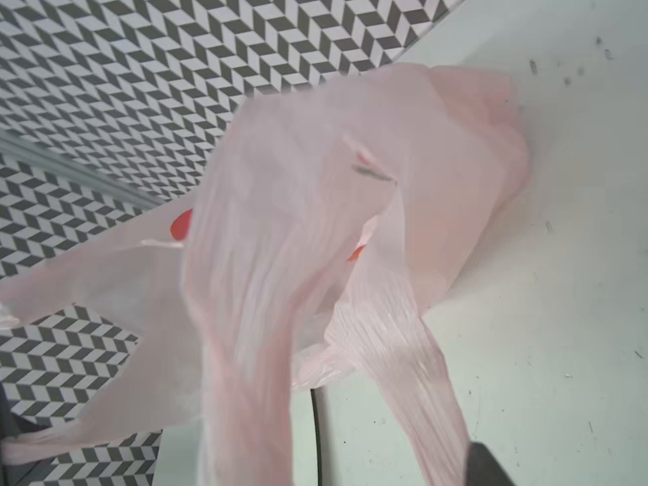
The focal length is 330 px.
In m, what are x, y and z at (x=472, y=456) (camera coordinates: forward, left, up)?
(0.076, -0.036, -0.049)

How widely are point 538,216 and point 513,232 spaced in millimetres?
21

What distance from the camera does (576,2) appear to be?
0.921ft

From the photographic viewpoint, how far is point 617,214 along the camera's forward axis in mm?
214

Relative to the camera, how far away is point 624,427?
0.588ft

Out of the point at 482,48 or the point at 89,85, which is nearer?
the point at 482,48

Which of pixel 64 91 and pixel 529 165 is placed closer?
pixel 529 165

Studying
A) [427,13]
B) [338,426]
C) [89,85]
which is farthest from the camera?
[89,85]

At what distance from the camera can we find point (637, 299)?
194 millimetres

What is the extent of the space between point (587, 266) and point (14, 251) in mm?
933

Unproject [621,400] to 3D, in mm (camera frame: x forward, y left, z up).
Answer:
(184, -180, -90)

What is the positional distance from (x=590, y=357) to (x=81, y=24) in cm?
68.7

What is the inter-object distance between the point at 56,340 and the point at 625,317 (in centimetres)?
90.1

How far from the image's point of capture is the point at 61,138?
0.694 meters

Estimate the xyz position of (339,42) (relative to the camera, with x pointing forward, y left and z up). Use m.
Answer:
(0.499, -0.025, 0.270)

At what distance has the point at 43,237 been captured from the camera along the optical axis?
0.745 m

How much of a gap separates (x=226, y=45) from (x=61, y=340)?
2.077 feet

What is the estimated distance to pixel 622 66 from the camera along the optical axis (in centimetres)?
23.9

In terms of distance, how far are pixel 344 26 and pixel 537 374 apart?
1.520 feet

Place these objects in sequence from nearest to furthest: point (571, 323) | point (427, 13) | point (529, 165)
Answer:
point (571, 323), point (529, 165), point (427, 13)

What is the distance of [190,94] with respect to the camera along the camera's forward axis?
59.8cm

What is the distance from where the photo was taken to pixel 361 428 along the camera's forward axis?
315 millimetres

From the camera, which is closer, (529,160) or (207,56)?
(529,160)
